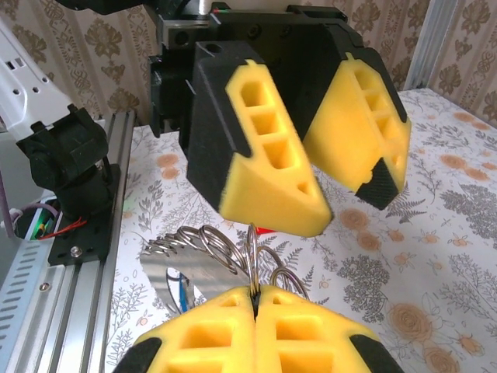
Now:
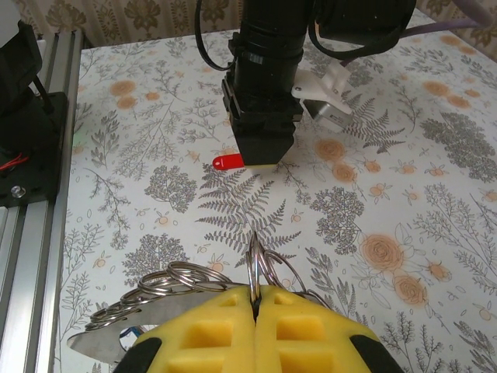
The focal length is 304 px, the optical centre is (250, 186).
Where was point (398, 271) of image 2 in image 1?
[428, 342]
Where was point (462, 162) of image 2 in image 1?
[485, 233]
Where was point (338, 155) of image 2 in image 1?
[362, 224]
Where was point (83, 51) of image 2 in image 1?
[135, 128]
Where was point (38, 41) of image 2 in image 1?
[98, 120]
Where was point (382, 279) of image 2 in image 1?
[411, 350]
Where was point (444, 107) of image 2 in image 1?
[463, 179]
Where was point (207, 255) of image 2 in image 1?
hidden
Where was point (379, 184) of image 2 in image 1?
[403, 253]
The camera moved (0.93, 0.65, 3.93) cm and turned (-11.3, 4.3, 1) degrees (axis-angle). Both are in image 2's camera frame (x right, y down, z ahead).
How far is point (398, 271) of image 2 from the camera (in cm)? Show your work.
Same point in image 1: (428, 342)
Lens distortion: small
Without the rotation = (428, 342) rotated by (11.3, -4.3, -1) degrees = (389, 266)
Shift in x = 389 - 398 = -9 px, too small to triangulate
Estimated depth ≈ 29.3 cm
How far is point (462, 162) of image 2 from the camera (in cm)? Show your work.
Same point in image 1: (485, 233)
Lens distortion: small
Without the rotation = (485, 233) rotated by (11.3, -4.3, -1) degrees = (449, 168)
Shift in x = 449 - 462 = -13 px
Pixels from centre = 449 - 250 = 199 px
Depth = (focal length · move right - pixels from centre · move ahead) / shift = (304 · 0.93 - 199 · 3.93) / (-13) = (282.72 - 782.07) / (-13) = -499.35 / (-13) = 38.4 cm
